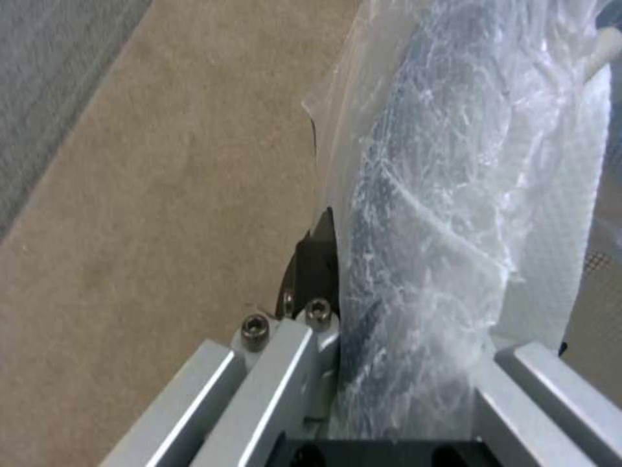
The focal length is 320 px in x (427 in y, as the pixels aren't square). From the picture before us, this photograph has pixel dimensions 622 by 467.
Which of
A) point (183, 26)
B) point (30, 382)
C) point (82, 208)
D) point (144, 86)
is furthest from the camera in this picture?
point (183, 26)

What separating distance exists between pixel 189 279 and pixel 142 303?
62 millimetres

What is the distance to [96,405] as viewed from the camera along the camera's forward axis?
1.201 ft

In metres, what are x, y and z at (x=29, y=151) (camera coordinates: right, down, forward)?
(-0.438, -0.099, 0.477)

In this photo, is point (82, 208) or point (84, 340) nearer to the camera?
point (84, 340)

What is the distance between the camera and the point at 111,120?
20.17 inches

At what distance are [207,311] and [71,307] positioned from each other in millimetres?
170

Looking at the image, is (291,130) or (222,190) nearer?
(222,190)

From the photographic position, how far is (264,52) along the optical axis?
61.8cm

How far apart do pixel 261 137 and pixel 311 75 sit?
0.503ft

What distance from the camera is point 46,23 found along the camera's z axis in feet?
1.885

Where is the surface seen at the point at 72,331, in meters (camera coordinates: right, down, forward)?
(-0.304, 0.089, 0.390)

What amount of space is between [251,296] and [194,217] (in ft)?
0.419

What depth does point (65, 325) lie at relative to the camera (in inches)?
15.42

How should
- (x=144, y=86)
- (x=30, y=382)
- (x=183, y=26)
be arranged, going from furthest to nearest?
(x=183, y=26)
(x=144, y=86)
(x=30, y=382)

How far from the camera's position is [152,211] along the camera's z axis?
0.464 metres

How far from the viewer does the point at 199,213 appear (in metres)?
0.473

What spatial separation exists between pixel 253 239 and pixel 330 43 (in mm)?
377

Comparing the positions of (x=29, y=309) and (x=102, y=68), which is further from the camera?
(x=102, y=68)

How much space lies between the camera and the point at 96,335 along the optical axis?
0.393 metres

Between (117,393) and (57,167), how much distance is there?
28.5 cm

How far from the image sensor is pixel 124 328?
40.0 centimetres

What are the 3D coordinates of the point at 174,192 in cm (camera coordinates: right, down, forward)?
(-21.3, -5.2, 48.0)
